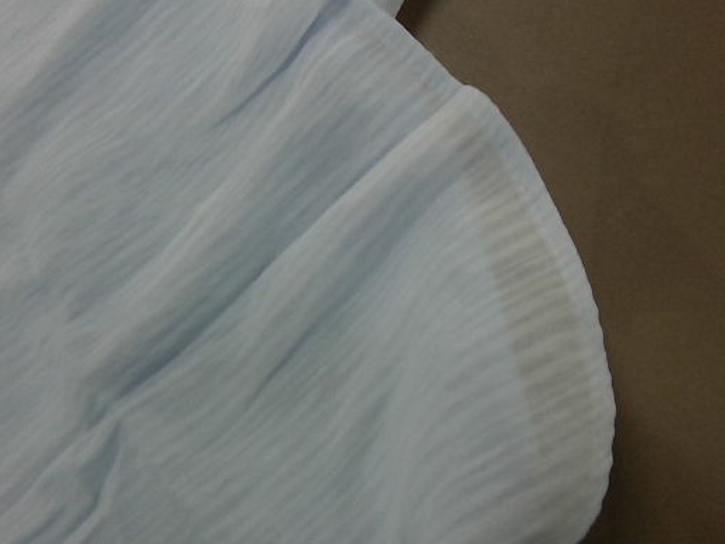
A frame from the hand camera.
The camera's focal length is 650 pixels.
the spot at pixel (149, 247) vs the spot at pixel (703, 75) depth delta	3.2 centimeters
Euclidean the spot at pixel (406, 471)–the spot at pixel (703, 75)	15.2 centimeters
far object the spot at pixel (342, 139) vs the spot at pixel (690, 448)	The spot at pixel (342, 139)
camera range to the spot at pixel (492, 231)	20.3 centimeters
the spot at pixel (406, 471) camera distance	18.7 centimeters
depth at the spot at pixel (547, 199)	20.4 centimeters
